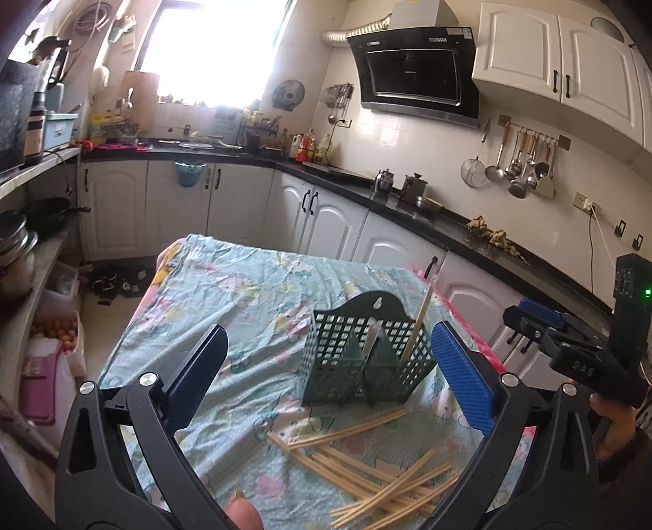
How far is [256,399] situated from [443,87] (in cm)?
154.3

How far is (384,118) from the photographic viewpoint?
1.541m

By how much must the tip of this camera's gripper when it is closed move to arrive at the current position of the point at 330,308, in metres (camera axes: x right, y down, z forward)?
(0.010, 0.070, 0.409)

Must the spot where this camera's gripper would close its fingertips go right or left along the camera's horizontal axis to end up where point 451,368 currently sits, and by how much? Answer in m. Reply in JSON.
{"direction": "right", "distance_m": 0.054}

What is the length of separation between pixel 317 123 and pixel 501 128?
5.053 ft

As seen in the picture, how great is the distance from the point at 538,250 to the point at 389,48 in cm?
140.8

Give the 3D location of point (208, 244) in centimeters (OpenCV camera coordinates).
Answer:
(-31.4, -4.1, 61.9)

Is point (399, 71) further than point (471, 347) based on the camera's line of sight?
Yes

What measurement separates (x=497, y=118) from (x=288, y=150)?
1.593 meters

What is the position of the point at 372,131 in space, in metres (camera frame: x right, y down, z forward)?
(0.335, -0.926, 1.628)

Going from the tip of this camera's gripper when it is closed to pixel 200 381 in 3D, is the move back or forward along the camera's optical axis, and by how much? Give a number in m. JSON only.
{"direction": "back", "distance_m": 0.052}

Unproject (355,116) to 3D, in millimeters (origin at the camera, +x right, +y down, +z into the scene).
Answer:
(228, -1116, 1724)

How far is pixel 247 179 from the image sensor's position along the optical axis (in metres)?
1.473

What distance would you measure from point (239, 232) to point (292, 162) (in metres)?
0.597

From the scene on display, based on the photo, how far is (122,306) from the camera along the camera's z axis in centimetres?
96.9

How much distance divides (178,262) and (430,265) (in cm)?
78.3

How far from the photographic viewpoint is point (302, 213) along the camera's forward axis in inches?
55.02

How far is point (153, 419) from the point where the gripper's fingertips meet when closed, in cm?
9.7

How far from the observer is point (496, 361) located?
0.476m

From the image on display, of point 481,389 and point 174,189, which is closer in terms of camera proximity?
point 481,389

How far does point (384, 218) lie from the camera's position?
0.987m

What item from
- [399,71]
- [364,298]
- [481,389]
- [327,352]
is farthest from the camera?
[399,71]

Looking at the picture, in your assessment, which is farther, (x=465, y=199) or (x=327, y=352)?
(x=465, y=199)

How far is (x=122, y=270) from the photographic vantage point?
3.727 feet

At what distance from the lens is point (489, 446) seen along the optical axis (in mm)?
41

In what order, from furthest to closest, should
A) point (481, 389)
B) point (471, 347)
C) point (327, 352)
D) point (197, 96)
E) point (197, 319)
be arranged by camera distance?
point (197, 96)
point (471, 347)
point (197, 319)
point (327, 352)
point (481, 389)

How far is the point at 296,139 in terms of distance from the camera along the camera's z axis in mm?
1849
